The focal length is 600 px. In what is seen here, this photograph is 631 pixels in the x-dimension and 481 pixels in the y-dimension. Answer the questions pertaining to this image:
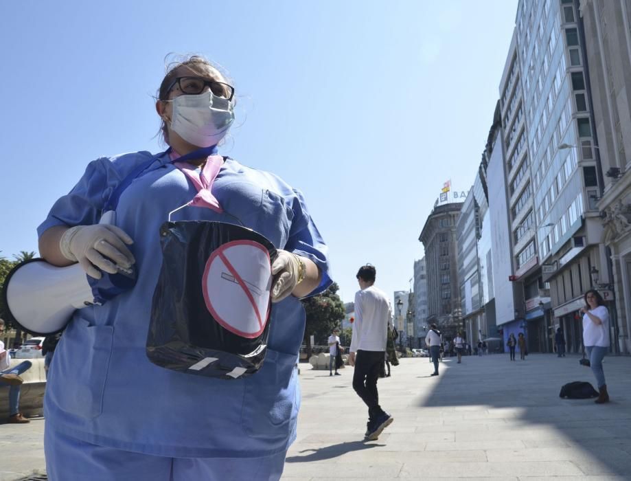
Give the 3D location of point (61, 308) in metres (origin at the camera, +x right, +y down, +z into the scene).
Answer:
(-0.62, 0.17, 1.45)

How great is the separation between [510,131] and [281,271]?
6442 cm

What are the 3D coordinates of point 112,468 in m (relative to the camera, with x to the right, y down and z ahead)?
(-0.44, 0.50, 1.30)

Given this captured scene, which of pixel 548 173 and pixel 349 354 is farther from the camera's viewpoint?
pixel 548 173

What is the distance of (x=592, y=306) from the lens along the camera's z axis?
30.9ft

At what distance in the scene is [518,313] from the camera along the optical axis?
62906 millimetres

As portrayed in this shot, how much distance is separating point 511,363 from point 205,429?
30341 millimetres

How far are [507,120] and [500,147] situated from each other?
3992 mm

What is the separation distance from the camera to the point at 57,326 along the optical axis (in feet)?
4.91

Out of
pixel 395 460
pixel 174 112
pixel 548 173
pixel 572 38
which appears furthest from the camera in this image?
pixel 548 173

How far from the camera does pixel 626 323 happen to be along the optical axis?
30.2 meters

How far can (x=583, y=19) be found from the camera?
3575 cm

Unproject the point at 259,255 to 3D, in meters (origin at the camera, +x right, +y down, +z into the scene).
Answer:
(-0.12, 0.03, 1.30)

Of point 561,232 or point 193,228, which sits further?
point 561,232

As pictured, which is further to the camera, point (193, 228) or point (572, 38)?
point (572, 38)

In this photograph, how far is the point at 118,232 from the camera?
1.37m

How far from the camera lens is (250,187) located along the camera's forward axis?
153 cm

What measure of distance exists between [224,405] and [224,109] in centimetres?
94

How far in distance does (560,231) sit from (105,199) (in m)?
42.7

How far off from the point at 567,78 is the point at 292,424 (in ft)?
128

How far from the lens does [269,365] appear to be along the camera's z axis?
1.45m

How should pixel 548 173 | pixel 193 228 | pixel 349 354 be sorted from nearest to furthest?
pixel 193 228
pixel 349 354
pixel 548 173

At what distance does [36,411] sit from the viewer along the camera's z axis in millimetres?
9727
